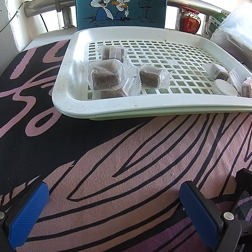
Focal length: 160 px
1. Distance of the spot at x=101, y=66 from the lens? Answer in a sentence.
The spot at x=101, y=66 sits about 129 mm away.
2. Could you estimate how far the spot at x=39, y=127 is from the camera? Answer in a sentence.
It's 143 mm away.
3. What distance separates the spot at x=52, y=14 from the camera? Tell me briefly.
Roughly 554 mm.
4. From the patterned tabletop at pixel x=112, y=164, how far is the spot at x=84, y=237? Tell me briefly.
approx 62 mm
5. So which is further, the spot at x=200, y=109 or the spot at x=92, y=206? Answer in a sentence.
The spot at x=200, y=109 is further.
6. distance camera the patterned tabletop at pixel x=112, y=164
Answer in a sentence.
That's 123 mm.
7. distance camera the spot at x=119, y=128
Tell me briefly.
149 mm.
